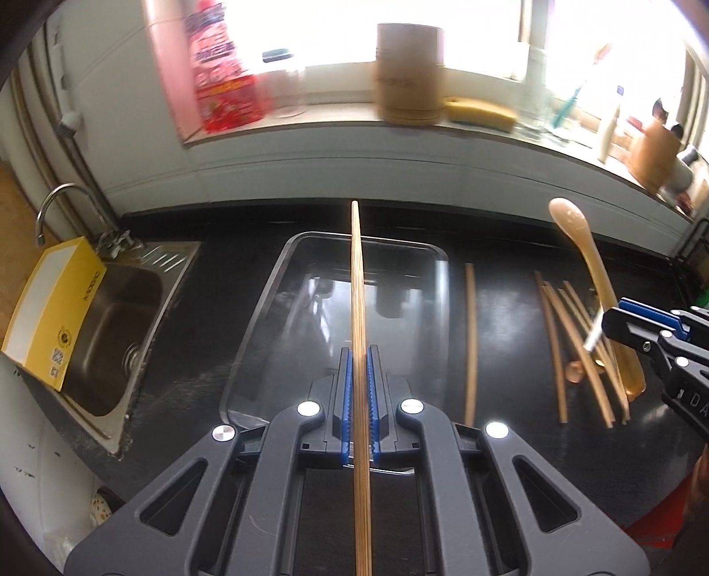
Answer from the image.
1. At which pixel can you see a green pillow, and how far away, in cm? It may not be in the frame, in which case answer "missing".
missing
